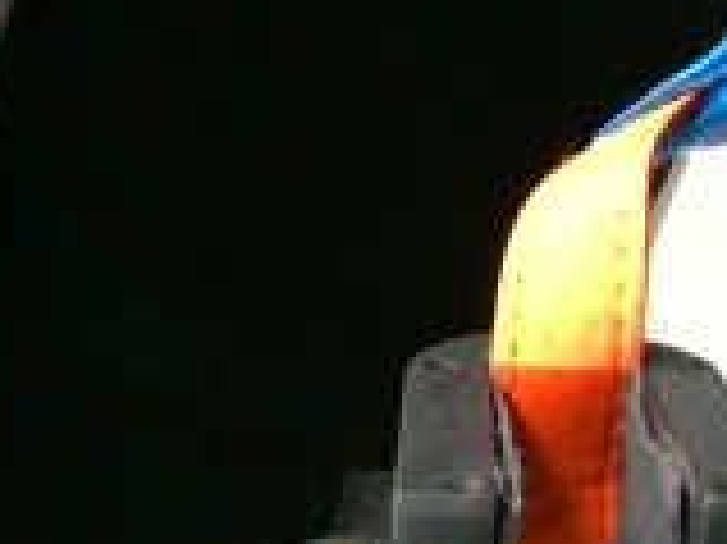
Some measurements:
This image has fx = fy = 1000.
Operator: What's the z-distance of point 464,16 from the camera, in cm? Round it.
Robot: 116cm
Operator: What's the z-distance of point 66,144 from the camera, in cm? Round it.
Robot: 111cm
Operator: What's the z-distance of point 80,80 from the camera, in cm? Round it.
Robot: 110cm
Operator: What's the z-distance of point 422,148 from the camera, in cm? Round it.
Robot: 119cm
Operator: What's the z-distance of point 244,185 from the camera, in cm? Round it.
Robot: 116cm
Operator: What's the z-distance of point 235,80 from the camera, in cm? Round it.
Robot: 113cm
